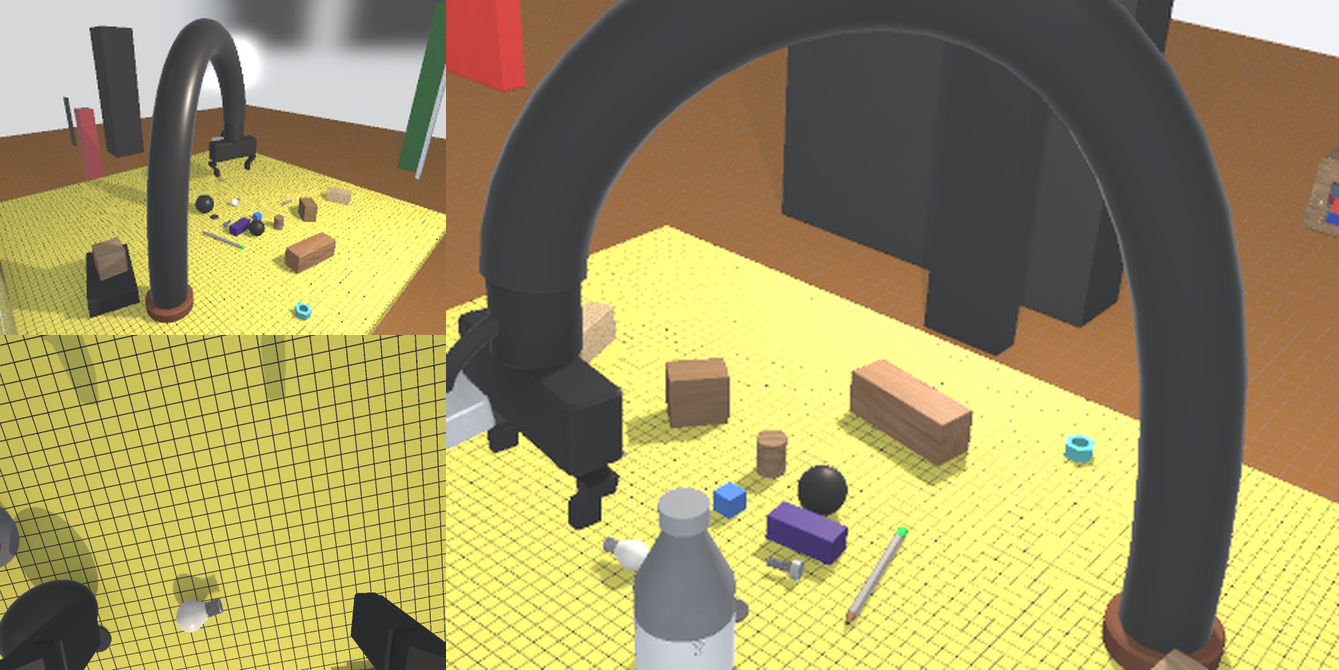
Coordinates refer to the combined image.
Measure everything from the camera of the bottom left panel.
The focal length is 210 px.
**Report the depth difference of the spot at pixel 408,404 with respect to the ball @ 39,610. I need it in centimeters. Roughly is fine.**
3 centimetres

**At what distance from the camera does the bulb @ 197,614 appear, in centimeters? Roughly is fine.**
16 centimetres

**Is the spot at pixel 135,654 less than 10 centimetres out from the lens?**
no

